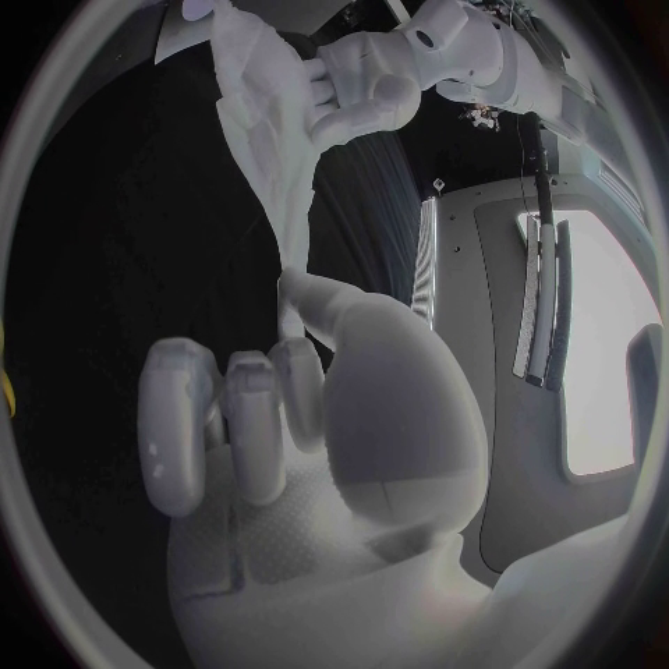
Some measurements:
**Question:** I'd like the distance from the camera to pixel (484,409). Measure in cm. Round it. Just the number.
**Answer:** 95

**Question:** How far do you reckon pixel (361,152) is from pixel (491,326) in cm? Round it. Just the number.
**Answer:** 143

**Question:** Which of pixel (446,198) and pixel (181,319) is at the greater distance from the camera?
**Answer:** pixel (446,198)

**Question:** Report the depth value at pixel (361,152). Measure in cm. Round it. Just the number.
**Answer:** 110

